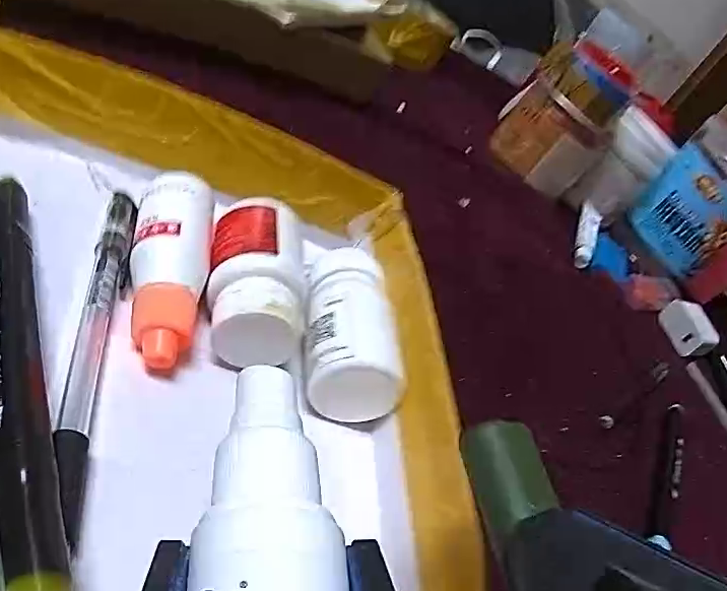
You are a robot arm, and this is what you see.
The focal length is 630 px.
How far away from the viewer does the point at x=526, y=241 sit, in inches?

about 17.2 inches

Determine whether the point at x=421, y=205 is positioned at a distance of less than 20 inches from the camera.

yes

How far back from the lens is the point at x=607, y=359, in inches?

about 15.6 inches

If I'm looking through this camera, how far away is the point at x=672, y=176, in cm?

about 53.1 centimetres

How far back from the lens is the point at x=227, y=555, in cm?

about 9.8 centimetres

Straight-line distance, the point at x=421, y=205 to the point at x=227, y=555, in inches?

about 11.8 inches

